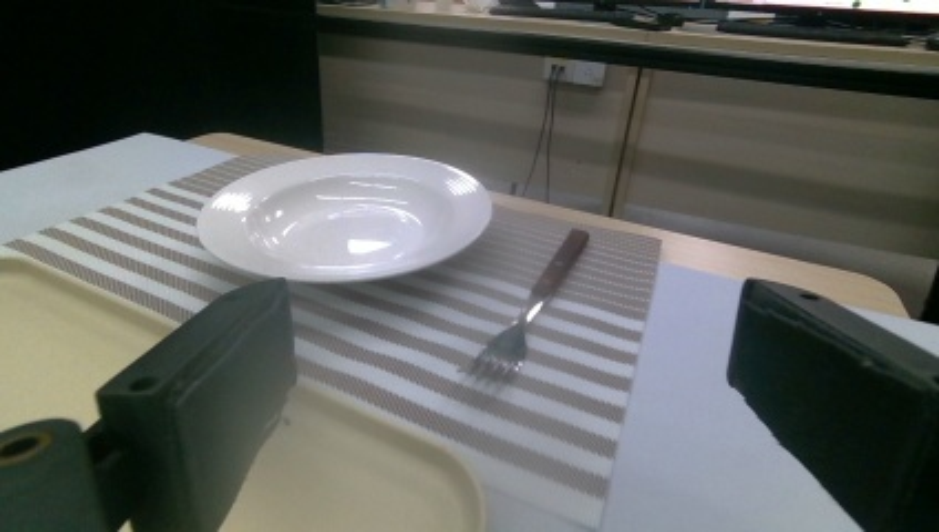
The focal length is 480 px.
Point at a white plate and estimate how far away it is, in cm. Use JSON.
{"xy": [344, 213], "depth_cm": 40.6}
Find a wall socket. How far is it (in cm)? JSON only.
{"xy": [576, 72], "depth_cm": 133.9}
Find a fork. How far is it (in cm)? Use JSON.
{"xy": [532, 307], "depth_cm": 31.2}
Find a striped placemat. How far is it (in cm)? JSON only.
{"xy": [576, 389], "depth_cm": 25.6}
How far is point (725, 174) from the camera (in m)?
1.349
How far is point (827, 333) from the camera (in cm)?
6.9
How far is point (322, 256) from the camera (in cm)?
34.9
